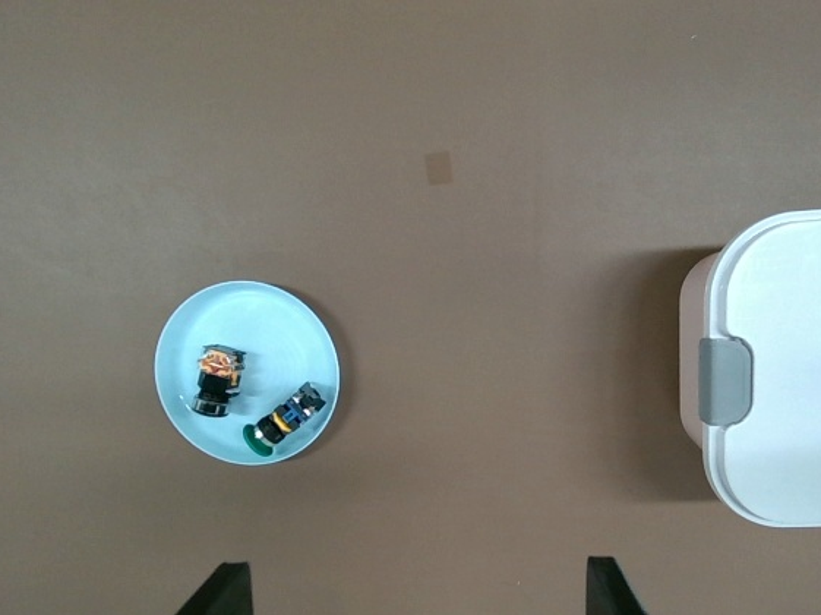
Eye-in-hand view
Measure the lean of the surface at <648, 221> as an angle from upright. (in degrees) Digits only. 90
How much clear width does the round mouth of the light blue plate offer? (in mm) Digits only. 173
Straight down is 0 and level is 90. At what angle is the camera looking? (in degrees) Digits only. 7
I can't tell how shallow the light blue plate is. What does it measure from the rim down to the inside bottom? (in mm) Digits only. 16
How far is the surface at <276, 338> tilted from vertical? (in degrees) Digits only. 88
